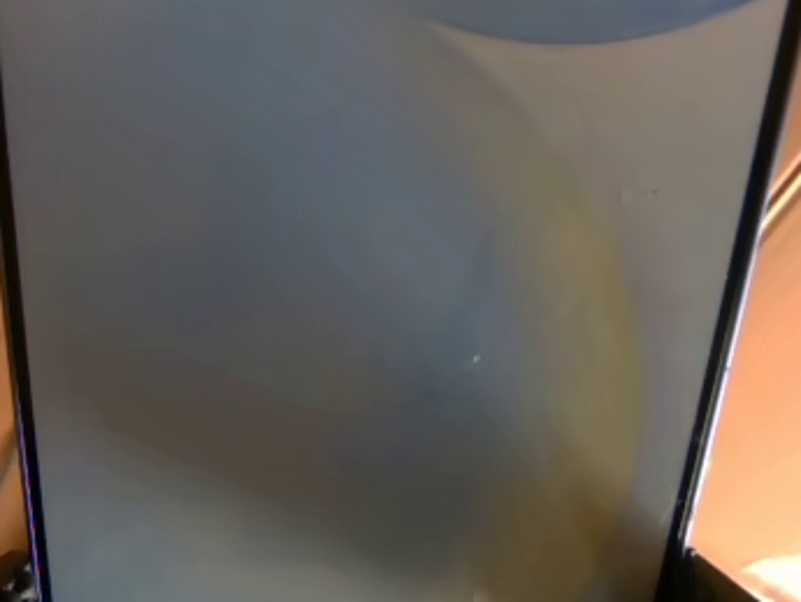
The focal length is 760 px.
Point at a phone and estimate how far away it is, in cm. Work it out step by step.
Position in the image: (384, 129)
Endpoints: (8, 325), (734, 325)
Apparent span = 734 - 8 = 726 px
Physical span ≈ 7.6 cm
Distance = focal length · physical span / apparent span = 760 · 7.6 / 726 = 8.0 cm
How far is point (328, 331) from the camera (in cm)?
8.1
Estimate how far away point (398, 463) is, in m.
0.085
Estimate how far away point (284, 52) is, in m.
0.073
